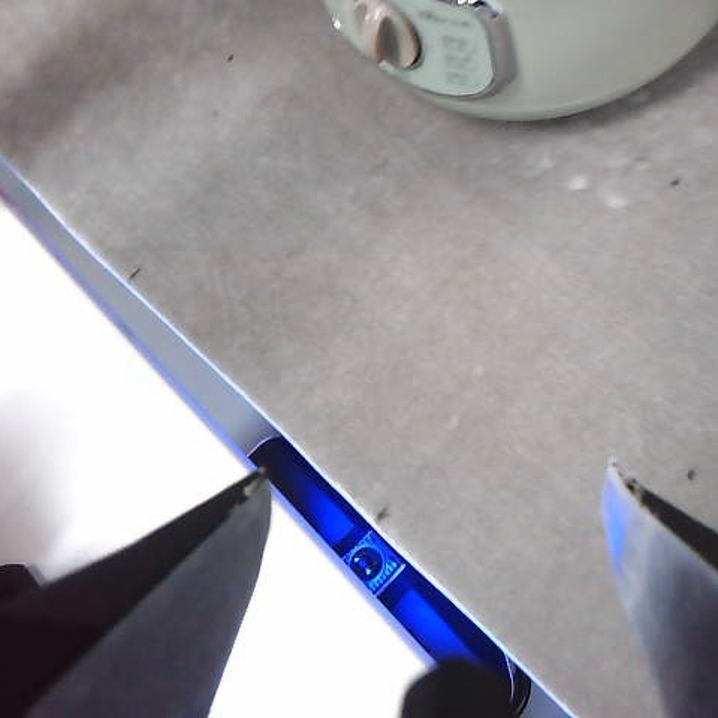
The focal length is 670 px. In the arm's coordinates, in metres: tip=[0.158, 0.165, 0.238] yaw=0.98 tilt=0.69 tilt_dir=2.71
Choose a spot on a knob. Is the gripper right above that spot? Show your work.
Knob: at (388, 36)
Spot straight below the gripper: (500, 539)
Offset right in the picture ≈ -0.046 m
Offset up in the picture ≈ 0.228 m
Picture right, in the arm's axes = (cos(yaw), sin(yaw)) = (cos(0.98), sin(0.98)) = (0.557, 0.830)
Picture up, in the arm's axes = (-sin(yaw), cos(yaw)) = (-0.830, 0.557)
Move = offset right * picture right + offset up * picture up = -0.046 * (0.557, 0.830) + 0.228 * (-0.830, 0.557) = (-0.215, 0.089) m
Goal = tip + move = (0.158, 0.165) + (-0.215, 0.089) = (-0.057, 0.254) m
Length of the move = sqrt((-0.215)^2 + 0.089^2) = 0.233 m
Lined up (within 0.02 m)? 0.233 >= 0.02, so no
